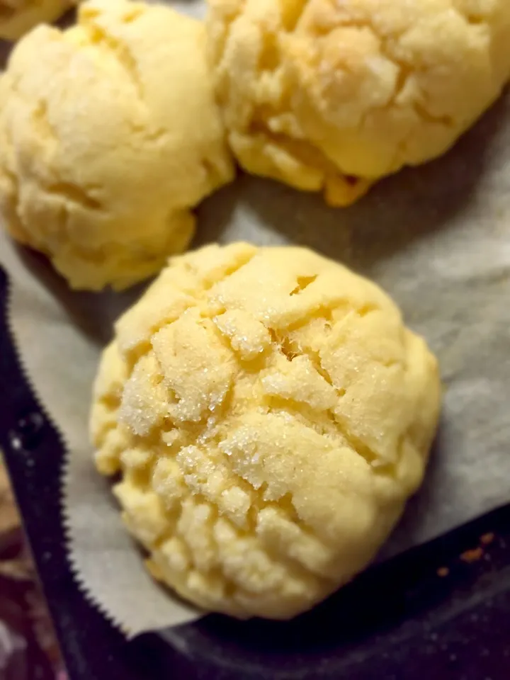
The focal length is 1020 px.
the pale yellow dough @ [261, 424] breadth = 0.096 m.
